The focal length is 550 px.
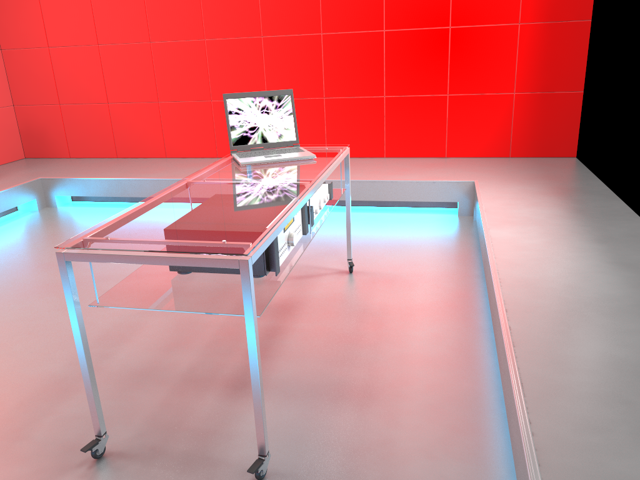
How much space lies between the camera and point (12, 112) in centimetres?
522

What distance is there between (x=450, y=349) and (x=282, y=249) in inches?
33.9

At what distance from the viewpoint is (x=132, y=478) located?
1.62 m

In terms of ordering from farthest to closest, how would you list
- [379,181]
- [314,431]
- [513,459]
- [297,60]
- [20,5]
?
[20,5] > [297,60] > [379,181] > [314,431] > [513,459]

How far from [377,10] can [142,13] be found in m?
1.99

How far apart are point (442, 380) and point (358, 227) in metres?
1.82

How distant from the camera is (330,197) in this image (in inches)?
100

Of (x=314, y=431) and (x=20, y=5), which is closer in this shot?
(x=314, y=431)

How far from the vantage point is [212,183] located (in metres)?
2.12

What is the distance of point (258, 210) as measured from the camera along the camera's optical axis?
5.69 ft

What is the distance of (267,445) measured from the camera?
1.59 m

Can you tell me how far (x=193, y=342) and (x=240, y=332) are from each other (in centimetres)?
21

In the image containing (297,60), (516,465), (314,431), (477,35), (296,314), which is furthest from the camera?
(297,60)

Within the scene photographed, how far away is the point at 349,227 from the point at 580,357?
1462 millimetres

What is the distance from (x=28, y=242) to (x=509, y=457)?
333 cm

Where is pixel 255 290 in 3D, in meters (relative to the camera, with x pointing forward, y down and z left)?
(1.68, 0.15, 0.19)

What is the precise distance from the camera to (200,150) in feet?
16.3

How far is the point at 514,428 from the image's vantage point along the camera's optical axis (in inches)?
58.9

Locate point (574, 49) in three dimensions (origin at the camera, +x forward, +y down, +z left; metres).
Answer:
(4.08, -1.40, -1.87)

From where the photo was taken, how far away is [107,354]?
2.30 metres

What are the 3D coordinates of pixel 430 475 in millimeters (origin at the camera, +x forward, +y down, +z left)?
(1580, 673, -315)

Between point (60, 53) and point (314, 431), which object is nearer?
point (314, 431)

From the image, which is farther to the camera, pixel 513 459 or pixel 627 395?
pixel 513 459
